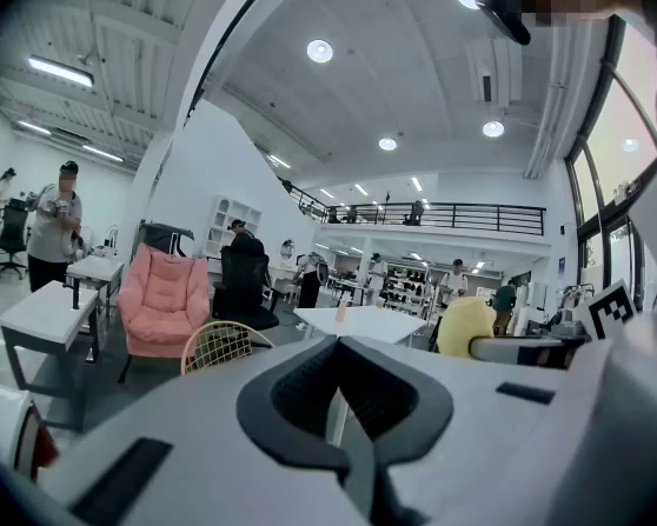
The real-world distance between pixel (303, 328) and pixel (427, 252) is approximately 16.1 ft.
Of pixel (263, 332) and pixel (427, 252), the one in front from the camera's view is pixel (263, 332).
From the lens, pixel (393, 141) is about 14.1 ft away.
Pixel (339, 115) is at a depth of 15.1 ft.
